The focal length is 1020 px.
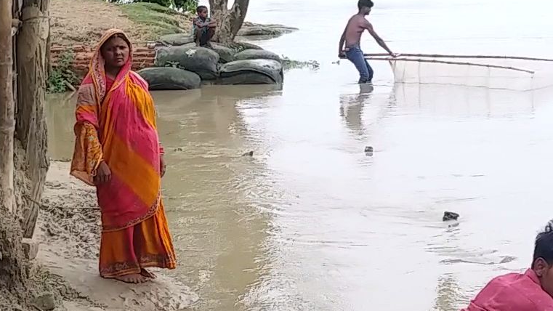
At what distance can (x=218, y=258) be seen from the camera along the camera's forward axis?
6761 mm

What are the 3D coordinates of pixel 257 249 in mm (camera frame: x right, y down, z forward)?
(-130, 646, 7009)

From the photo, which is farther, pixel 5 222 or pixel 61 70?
pixel 61 70

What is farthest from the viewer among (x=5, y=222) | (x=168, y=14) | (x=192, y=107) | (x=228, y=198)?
(x=168, y=14)

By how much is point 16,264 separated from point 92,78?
1.18m

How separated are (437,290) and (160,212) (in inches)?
72.4

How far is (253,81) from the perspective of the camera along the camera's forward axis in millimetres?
14697

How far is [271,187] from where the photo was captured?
871 centimetres

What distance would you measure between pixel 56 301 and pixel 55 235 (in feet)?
5.98

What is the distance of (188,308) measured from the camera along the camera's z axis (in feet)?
19.1

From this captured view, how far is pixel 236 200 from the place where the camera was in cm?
825

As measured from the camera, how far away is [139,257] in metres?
5.69

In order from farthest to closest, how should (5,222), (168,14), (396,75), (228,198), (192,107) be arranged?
(168,14)
(396,75)
(192,107)
(228,198)
(5,222)

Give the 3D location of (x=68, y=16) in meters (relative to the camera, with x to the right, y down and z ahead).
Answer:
(-3.25, -2.18, 15.84)

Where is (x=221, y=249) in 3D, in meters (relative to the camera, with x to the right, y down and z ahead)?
(-0.37, 0.64, 6.95)

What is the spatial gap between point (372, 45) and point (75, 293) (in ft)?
49.9

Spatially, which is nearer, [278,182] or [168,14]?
[278,182]

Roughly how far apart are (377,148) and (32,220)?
228 inches

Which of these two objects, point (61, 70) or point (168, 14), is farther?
point (168, 14)

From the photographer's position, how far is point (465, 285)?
643 centimetres

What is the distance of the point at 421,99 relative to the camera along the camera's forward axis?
13846mm

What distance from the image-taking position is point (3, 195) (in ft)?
16.1

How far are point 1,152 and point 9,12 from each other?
679 mm
